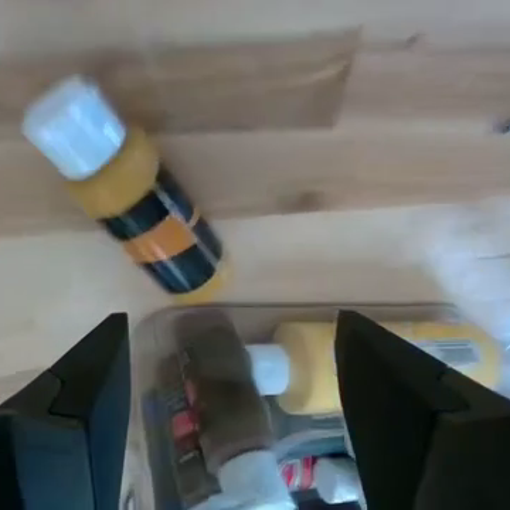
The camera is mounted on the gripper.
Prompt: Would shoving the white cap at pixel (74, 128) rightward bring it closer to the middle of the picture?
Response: Yes.

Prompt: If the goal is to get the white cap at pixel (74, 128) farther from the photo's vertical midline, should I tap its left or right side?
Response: Right.

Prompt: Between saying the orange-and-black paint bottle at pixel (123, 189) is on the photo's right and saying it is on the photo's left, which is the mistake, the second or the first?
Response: The first.

